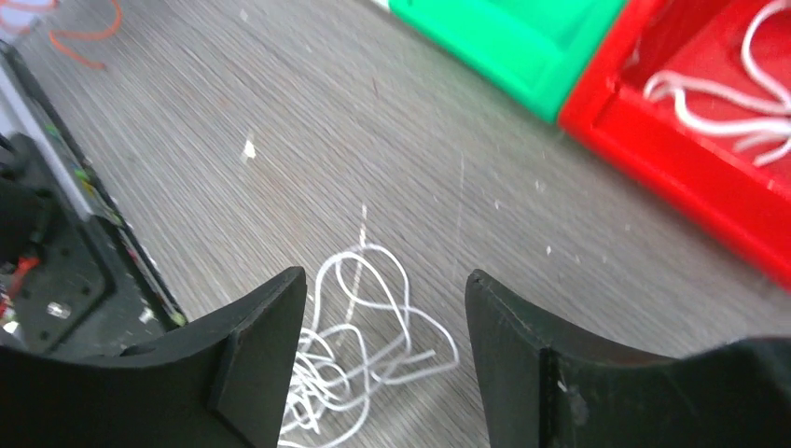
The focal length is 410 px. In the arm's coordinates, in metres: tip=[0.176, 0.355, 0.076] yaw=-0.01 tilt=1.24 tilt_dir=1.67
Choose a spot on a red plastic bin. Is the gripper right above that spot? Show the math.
Red plastic bin: pixel (679, 36)
Where the gripper would land: (421, 305)
Offset right in the image ≈ 0.132 m
Offset up in the image ≈ 0.110 m
Image right, in the arm's axes = (cos(yaw), sin(yaw)) = (cos(-0.01), sin(-0.01)) = (1.000, -0.010)
Image up, in the arm's axes = (-sin(yaw), cos(yaw)) = (0.010, 1.000)
Move = offset right × image right + offset up × image up = 0.132 × (1.000, -0.010) + 0.110 × (0.010, 1.000) = (0.133, 0.109) m
Goal = tip + move = (0.176, 0.355) + (0.133, 0.109) = (0.309, 0.464) m
Distance to move = √(0.133² + 0.109²) = 0.172 m
Lined up (within 0.02 m)? 0.172 ≥ 0.02, so no
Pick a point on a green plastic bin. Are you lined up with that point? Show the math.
Green plastic bin: pixel (528, 41)
Where the gripper would land: (421, 305)
Offset right in the image ≈ 0.065 m
Offset up in the image ≈ 0.107 m
Image right, in the arm's axes = (cos(yaw), sin(yaw)) = (cos(-0.01), sin(-0.01)) = (1.000, -0.010)
Image up, in the arm's axes = (-sin(yaw), cos(yaw)) = (0.010, 1.000)
Move = offset right × image right + offset up × image up = 0.065 × (1.000, -0.010) + 0.107 × (0.010, 1.000) = (0.066, 0.106) m
Goal = tip + move = (0.176, 0.355) + (0.066, 0.106) = (0.242, 0.461) m
Distance to move = √(0.066² + 0.106²) = 0.125 m
Lined up (within 0.02 m)? 0.125 ≥ 0.02, so no
